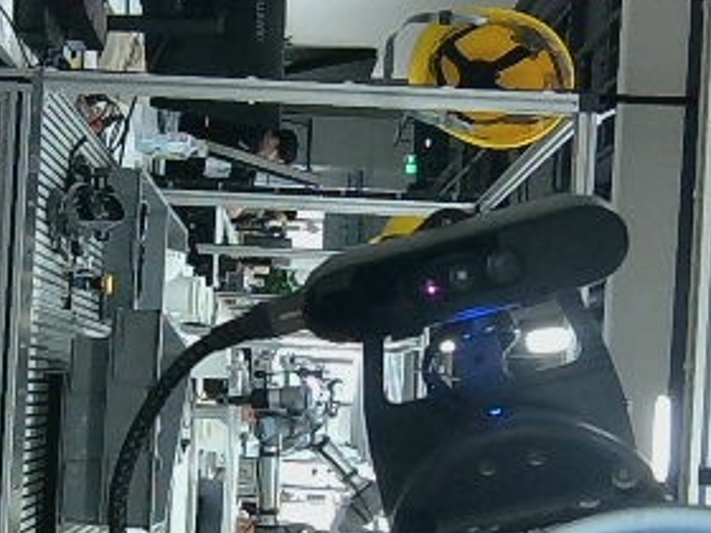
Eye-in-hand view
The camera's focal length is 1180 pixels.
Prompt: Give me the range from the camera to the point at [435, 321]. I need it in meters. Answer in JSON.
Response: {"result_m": 0.312}

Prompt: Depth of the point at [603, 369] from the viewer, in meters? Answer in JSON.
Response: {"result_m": 0.308}

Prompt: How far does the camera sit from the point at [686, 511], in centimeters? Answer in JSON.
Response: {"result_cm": 16.3}

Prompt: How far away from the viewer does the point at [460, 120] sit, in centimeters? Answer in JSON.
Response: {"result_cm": 215.0}

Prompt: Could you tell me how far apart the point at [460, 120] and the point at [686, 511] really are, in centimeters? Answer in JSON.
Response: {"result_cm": 201.3}

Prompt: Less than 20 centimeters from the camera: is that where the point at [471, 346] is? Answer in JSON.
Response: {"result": false}

